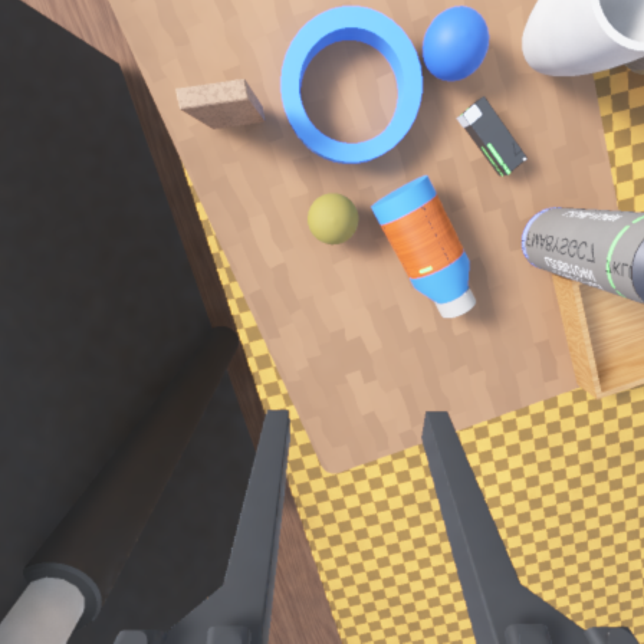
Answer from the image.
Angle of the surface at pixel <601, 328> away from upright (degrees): 90
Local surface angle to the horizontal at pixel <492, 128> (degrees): 0
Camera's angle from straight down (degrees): 18
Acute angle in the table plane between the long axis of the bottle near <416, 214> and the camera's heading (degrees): 29
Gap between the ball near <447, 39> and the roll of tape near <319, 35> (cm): 0.6
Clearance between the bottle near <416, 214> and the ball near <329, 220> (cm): 1.1
